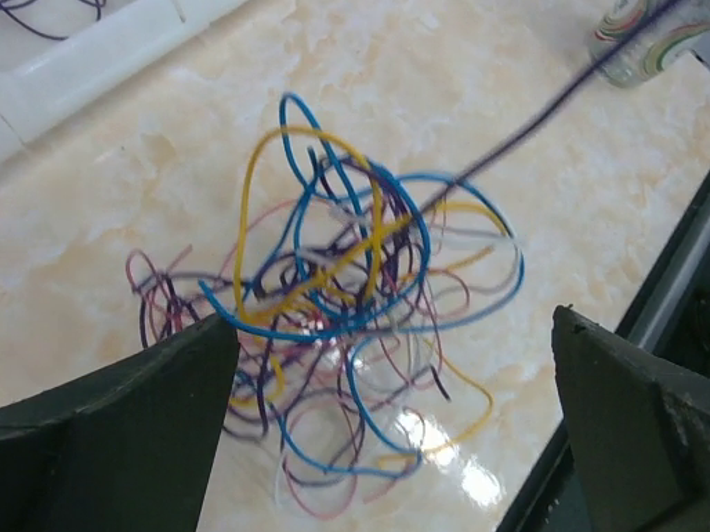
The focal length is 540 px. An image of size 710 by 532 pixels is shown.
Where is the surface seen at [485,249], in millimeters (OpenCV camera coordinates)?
(84, -11, 342)

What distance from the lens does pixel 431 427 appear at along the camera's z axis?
295mm

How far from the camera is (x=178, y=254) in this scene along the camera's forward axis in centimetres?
28.9

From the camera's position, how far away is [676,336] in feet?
1.153

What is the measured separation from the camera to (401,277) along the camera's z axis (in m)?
0.314

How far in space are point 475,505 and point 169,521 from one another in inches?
8.71

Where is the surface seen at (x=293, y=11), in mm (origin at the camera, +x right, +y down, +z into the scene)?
(-41, -171, 362)

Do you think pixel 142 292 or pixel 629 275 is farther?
pixel 629 275

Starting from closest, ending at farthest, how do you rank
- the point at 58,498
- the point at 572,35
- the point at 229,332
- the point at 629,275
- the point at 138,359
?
1. the point at 58,498
2. the point at 138,359
3. the point at 229,332
4. the point at 629,275
5. the point at 572,35

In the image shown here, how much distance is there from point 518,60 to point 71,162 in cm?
31.8

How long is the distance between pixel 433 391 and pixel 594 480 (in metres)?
0.190

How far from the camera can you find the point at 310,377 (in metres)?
0.286

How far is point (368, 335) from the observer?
0.301 m

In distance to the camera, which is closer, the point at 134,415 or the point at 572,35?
the point at 134,415

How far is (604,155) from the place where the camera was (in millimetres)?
400

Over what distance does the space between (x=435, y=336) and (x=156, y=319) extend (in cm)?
15.1

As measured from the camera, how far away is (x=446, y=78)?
0.381 metres
